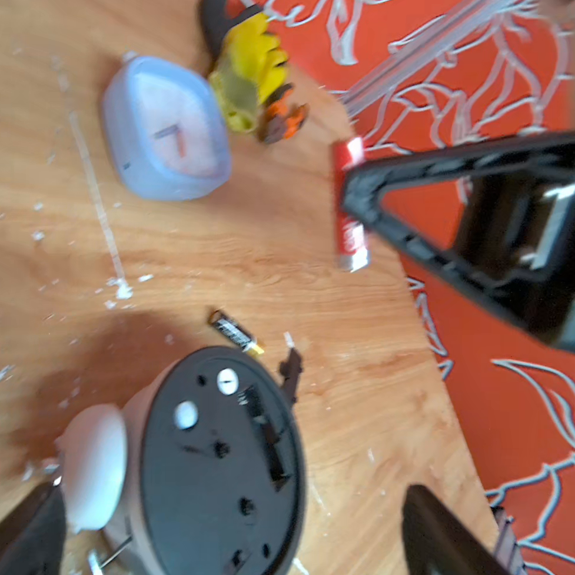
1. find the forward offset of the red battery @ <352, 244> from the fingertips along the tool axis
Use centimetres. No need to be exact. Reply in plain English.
Only counting the approach direction, the red battery @ <352, 244> is forward of the fingertip plane by 9 cm.
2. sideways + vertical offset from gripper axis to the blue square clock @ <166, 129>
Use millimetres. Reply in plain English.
The alignment correction needed for the blue square clock @ <166, 129> in gripper coordinates is 55 mm left and 50 mm up.
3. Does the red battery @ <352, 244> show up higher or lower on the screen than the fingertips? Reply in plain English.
In the photo, the red battery @ <352, 244> appears higher than the fingertips.
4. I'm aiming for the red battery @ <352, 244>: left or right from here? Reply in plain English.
For alignment with the red battery @ <352, 244>, the direction of travel is right.
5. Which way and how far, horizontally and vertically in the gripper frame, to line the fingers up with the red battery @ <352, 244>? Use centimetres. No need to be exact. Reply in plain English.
To line the gripper up with the red battery @ <352, 244> in its own frame, it should move 4 cm right and 3 cm up.
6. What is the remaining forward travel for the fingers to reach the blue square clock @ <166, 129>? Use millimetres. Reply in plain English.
The approach-axis offset between the TCP and the blue square clock @ <166, 129> is 240 mm.
